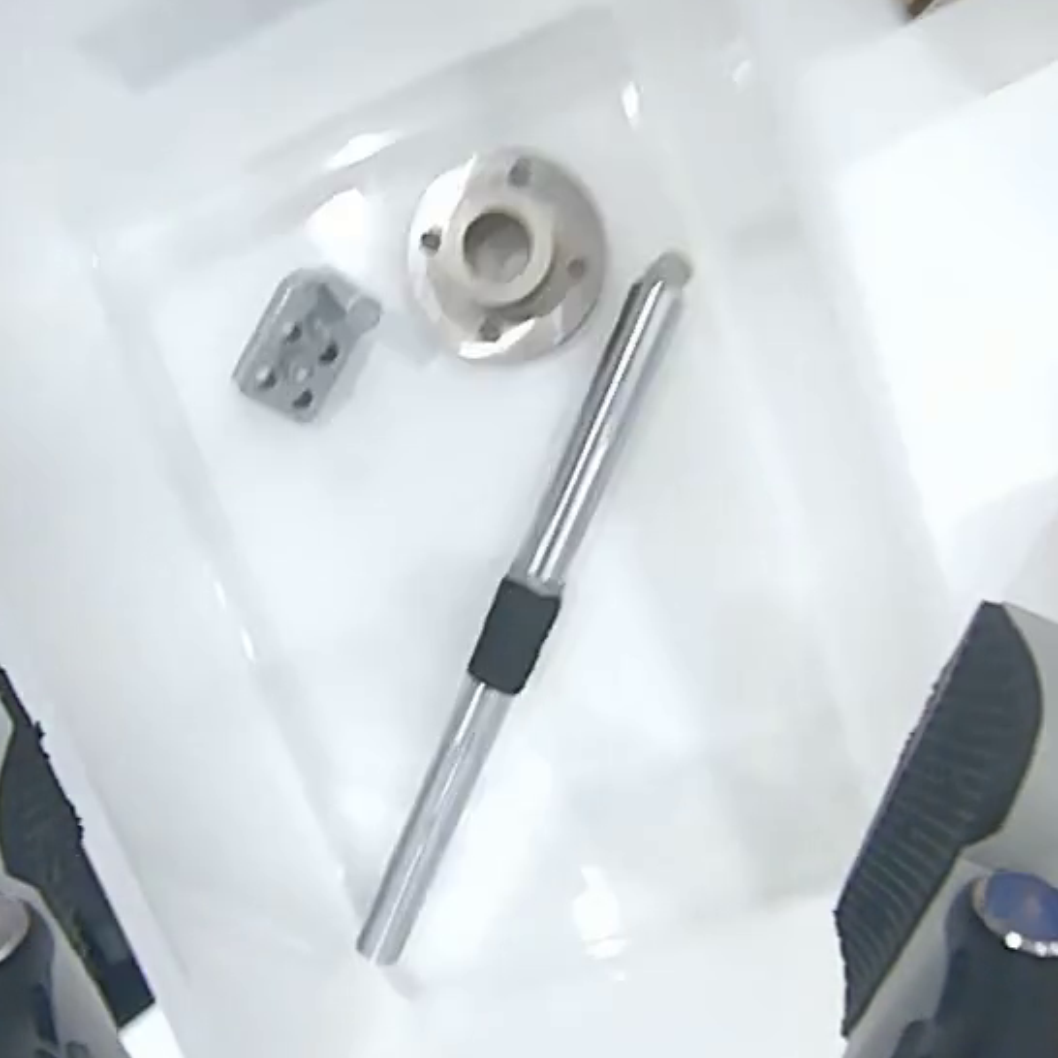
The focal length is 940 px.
Prompt: Tell me if the small drilled block would slide into a 2 inches opening without touching the sides. Reply YES or NO.
Response: YES

Prompt: Length of the small drilled block?
Response: 1.8 inches

Prompt: Tell me the distance from the viewpoint to the round flange.
Response: 10.5 inches

